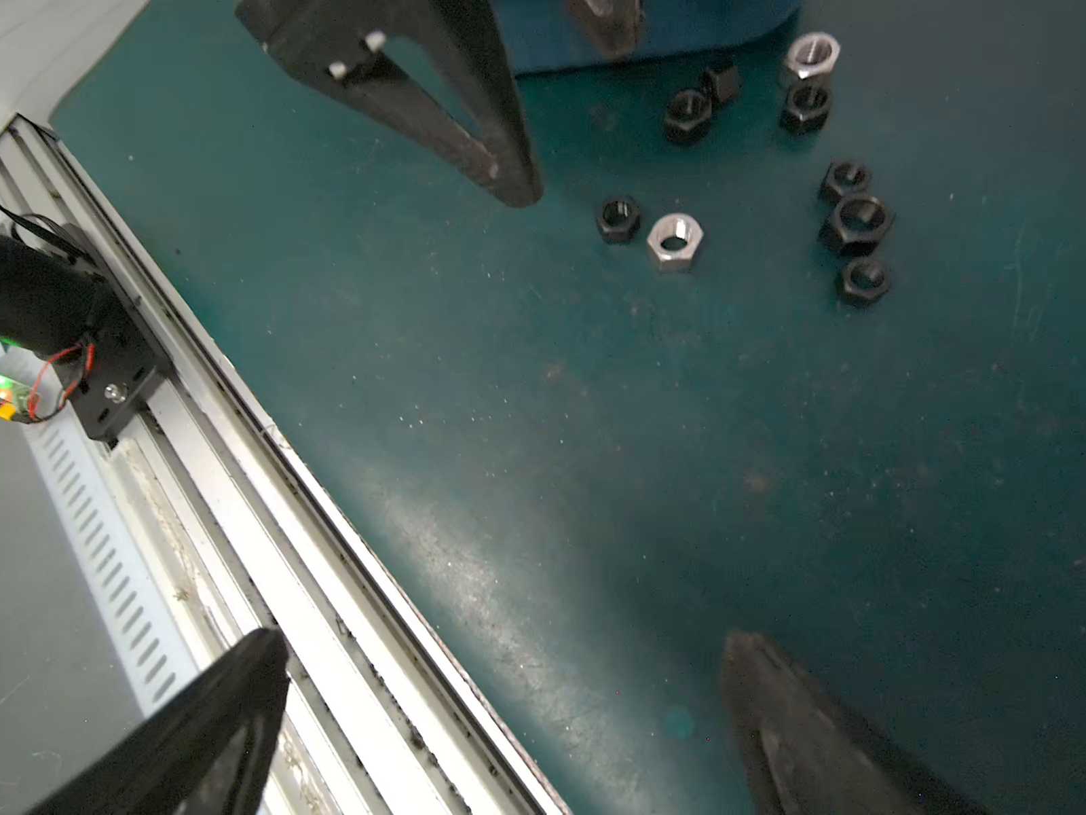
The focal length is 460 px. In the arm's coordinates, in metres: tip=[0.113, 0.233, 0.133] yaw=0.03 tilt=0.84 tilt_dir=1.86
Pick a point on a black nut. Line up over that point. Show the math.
Black nut: at (860, 219)
Spot straight below the gripper: (572, 614)
Gap right in the picture ≈ 0.145 m
Gap up in the picture ≈ 0.166 m
Picture right, in the arm's axes = (cos(yaw), sin(yaw)) = (cos(0.03), sin(0.03)) = (1.000, 0.030)
Picture up, in the arm's axes = (-sin(yaw), cos(yaw)) = (-0.030, 1.000)
Move = gap right · picture right + gap up · picture up = 0.145 · (1.000, 0.030) + 0.166 · (-0.030, 1.000) = (0.140, 0.170) m
New position = tip + move = (0.113, 0.233) + (0.140, 0.170) = (0.253, 0.403) m
Length of the move = √(0.140² + 0.170²) = 0.220 m
Lined up already (within 0.02 m)? 0.220 ≥ 0.02, so no
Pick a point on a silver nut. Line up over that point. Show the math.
Silver nut: at (675, 239)
Spot straight below the gripper: (572, 614)
Gap right in the picture ≈ 0.063 m
Gap up in the picture ≈ 0.174 m
Picture right, in the arm's axes = (cos(yaw), sin(yaw)) = (cos(0.03), sin(0.03)) = (1.000, 0.030)
Picture up, in the arm's axes = (-sin(yaw), cos(yaw)) = (-0.030, 1.000)
Move = gap right · picture right + gap up · picture up = 0.063 · (1.000, 0.030) + 0.174 · (-0.030, 1.000) = (0.058, 0.176) m
New position = tip + move = (0.113, 0.233) + (0.058, 0.176) = (0.171, 0.409) m
Length of the move = √(0.058² + 0.176²) = 0.185 m
Lined up already (within 0.02 m)? 0.185 ≥ 0.02, so no
